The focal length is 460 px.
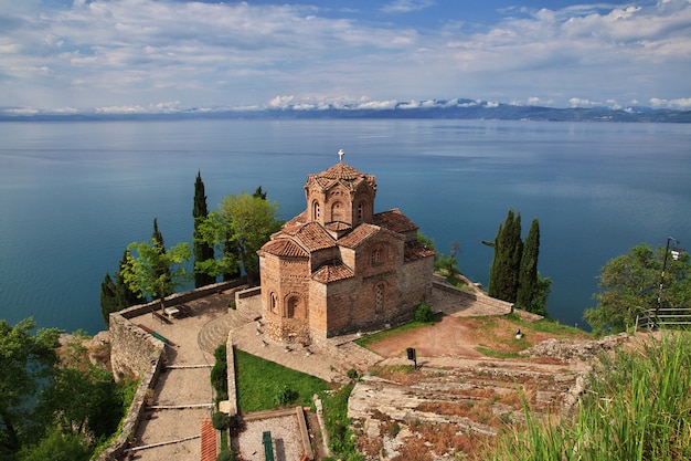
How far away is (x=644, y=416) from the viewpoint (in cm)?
511

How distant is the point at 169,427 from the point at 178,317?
10.3 metres

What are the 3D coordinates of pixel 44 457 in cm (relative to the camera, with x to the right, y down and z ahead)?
(-1062, 799, 1636)

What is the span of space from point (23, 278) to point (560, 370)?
51.4 m

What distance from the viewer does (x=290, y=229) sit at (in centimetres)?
2612

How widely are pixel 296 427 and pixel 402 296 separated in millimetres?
10336

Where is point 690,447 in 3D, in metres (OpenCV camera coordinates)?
(3.69, 2.31, 4.96)

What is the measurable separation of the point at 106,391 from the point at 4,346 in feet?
20.6

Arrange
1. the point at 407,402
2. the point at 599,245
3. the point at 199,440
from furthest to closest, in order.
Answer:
the point at 599,245 → the point at 199,440 → the point at 407,402

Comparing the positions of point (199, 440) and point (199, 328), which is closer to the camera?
point (199, 440)

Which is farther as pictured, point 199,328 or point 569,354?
point 199,328

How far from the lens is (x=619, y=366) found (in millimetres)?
7113

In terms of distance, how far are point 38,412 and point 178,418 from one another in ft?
19.4

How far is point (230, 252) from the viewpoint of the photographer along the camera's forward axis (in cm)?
3334

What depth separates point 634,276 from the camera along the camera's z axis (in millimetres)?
26531

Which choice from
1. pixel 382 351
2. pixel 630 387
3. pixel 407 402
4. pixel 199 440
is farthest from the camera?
pixel 382 351

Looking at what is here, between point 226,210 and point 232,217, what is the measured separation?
66cm

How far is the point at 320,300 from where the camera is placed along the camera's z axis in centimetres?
2305

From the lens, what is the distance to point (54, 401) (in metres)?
20.1

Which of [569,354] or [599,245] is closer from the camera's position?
[569,354]

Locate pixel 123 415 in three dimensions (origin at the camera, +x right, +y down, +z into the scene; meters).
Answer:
(-10.65, 8.83, 22.20)

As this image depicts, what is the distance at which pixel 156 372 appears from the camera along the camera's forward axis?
74.7 feet

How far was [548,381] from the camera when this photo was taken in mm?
15617
